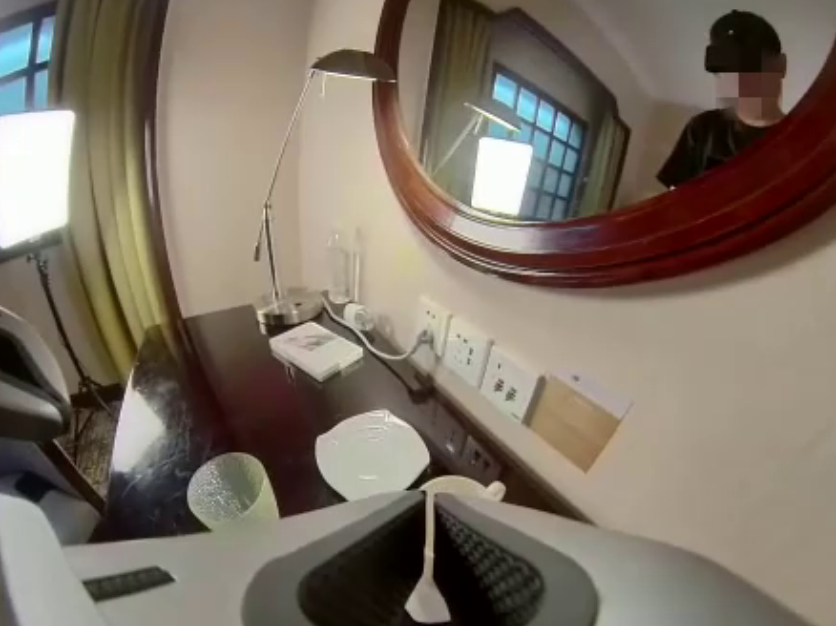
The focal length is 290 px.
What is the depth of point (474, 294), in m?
0.426
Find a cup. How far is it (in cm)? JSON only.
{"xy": [228, 491], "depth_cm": 23.6}
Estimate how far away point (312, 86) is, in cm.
83.3
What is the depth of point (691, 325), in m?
0.205
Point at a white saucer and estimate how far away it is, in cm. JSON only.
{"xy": [367, 455], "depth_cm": 37.3}
